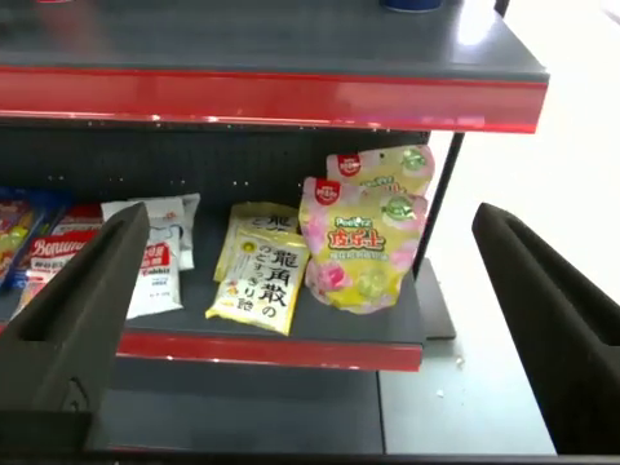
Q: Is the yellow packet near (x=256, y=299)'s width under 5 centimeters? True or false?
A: False.
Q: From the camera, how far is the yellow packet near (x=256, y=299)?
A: 0.666 meters, roughly.
